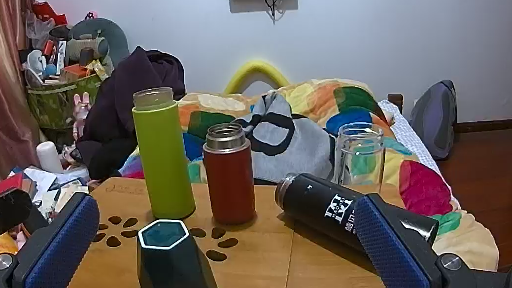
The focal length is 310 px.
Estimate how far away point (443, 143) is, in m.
1.45
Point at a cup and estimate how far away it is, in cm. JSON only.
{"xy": [360, 141], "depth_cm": 34.8}
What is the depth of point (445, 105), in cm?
145.7
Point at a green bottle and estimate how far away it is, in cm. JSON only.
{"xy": [155, 112], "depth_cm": 37.3}
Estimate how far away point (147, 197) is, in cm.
48.3
